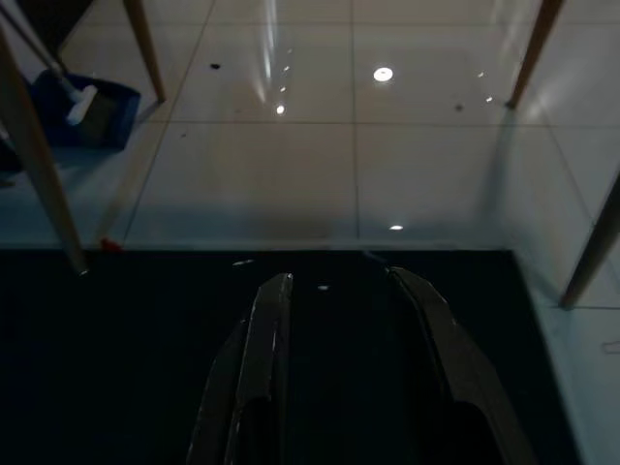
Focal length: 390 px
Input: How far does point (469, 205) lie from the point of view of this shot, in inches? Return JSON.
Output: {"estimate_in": 39}
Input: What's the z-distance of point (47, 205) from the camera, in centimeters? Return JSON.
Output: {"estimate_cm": 74}
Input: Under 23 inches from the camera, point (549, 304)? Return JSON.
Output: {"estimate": false}
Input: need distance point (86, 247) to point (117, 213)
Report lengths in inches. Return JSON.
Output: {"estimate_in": 4}
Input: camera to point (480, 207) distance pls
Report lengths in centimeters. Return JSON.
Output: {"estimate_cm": 99}
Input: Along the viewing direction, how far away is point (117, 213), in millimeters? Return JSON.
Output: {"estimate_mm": 1006}
